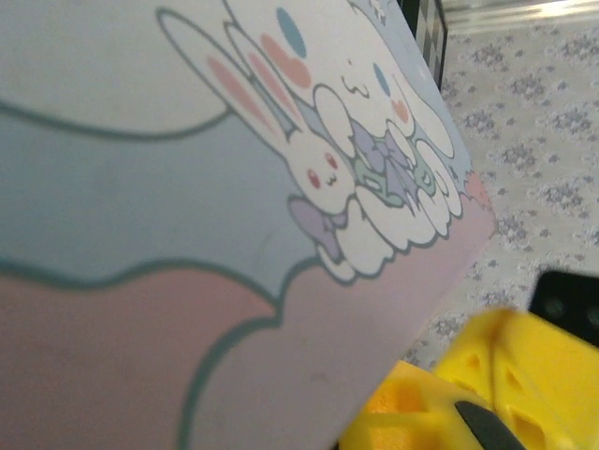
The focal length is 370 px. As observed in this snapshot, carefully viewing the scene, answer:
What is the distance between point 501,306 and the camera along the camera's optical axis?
22.19 inches

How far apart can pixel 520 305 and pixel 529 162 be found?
8.74 inches

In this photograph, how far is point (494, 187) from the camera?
1.937ft

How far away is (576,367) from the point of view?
4.16 inches

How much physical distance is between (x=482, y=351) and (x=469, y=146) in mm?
574

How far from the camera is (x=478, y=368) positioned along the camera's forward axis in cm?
11.4

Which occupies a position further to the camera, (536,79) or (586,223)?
(536,79)

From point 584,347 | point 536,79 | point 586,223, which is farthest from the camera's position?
point 536,79

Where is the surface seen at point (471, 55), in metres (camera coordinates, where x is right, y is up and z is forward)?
(0.291, 0.296, 0.634)

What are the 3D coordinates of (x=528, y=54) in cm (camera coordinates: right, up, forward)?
(36.7, 27.9, 59.5)

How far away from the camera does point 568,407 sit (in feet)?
0.328

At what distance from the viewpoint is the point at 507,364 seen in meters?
0.107

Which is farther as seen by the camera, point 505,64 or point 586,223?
point 505,64

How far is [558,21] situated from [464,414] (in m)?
0.737

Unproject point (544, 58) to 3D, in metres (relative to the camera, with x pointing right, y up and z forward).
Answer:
(0.386, 0.268, 0.583)

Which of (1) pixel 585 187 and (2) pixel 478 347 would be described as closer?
(2) pixel 478 347

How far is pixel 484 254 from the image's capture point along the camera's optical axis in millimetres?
582

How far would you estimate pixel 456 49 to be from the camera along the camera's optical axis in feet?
2.122

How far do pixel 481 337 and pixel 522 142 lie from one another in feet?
1.891

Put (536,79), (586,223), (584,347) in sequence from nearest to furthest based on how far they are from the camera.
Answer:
(584,347) < (586,223) < (536,79)

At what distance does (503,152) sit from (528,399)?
1.896 feet

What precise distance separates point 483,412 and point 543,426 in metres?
0.061

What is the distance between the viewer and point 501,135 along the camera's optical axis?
1.956 ft
